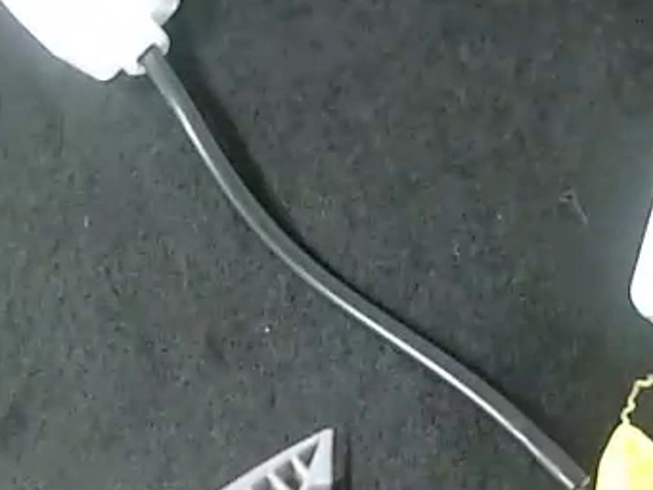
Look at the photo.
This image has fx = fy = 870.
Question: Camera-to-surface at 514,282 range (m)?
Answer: About 0.162 metres

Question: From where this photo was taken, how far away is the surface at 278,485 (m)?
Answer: About 0.112 metres

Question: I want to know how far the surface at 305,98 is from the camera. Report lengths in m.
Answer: About 0.188 metres

